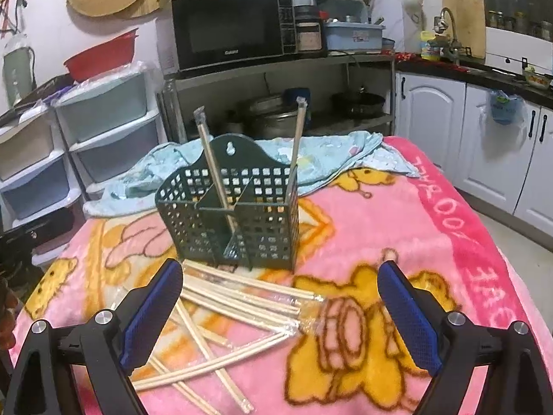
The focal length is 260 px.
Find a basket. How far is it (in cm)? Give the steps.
Position in the image: (259, 185)
Endpoints: (225, 263), (230, 134)
Apparent span = √((230 − 225)² + (263 − 134)²) = 129 px
True span ≈ 17.4 cm
Depth = focal length × true span / apparent span = 260 × 17.4 / 129 = 35.1 cm
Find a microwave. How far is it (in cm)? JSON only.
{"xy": [208, 29], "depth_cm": 70.6}
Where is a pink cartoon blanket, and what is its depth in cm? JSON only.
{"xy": [333, 396], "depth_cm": 18.5}
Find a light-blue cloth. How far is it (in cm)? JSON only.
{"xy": [325, 158], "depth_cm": 55.6}
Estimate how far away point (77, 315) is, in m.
0.267
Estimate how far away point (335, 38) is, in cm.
104.6
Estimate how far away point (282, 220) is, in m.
0.289
